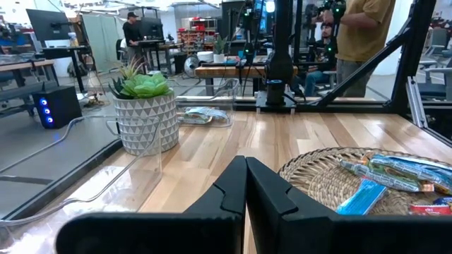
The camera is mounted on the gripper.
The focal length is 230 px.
Quick one: is the potted plant at pixel (143, 99) leftward of the tool tip? Yes or no? -> yes
how far in front of the tool tip is the potted plant at pixel (143, 99), along the approach
Tell me briefly. -> 35.2 cm along the approach axis.
